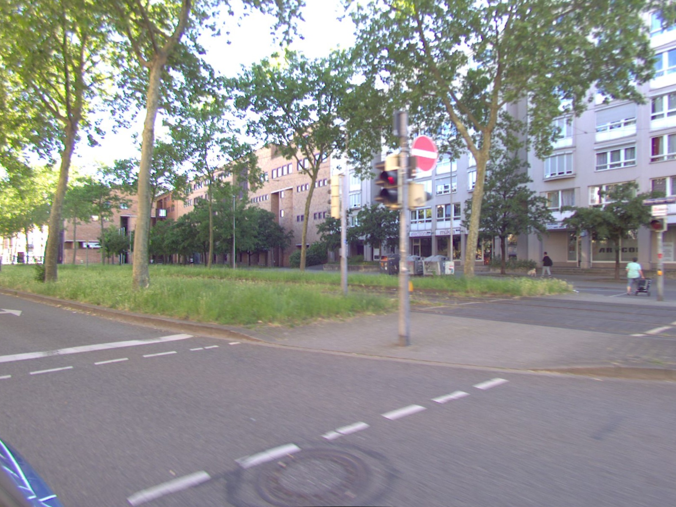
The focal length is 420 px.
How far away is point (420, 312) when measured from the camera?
10486mm

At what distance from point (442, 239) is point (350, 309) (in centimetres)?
3656

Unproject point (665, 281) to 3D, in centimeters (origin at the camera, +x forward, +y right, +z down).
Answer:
(2485, 1964, 161)

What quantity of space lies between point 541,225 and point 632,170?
7068 millimetres

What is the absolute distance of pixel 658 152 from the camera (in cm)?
2717

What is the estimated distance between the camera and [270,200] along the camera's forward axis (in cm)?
7164

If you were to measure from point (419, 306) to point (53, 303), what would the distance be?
11937 mm

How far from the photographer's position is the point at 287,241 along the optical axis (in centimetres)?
6036

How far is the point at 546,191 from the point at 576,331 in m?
28.9

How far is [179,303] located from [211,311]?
1842mm

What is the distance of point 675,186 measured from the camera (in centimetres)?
2642

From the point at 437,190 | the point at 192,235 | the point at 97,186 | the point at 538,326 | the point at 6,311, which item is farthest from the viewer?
the point at 192,235

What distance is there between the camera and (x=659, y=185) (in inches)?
1070

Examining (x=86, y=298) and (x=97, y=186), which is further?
(x=97, y=186)

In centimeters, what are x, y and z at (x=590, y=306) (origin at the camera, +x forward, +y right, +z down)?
(1159, 702, 143)

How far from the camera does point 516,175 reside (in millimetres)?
30884

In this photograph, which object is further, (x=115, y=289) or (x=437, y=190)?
(x=437, y=190)

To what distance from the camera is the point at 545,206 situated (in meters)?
29.9

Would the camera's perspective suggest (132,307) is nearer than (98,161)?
Yes

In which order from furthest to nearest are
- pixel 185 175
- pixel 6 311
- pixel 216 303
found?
pixel 185 175
pixel 6 311
pixel 216 303

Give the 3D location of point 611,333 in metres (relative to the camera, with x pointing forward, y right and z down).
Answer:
(7.19, 4.73, 1.34)

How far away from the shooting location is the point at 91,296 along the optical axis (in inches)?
527

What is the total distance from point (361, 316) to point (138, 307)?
5.72 m
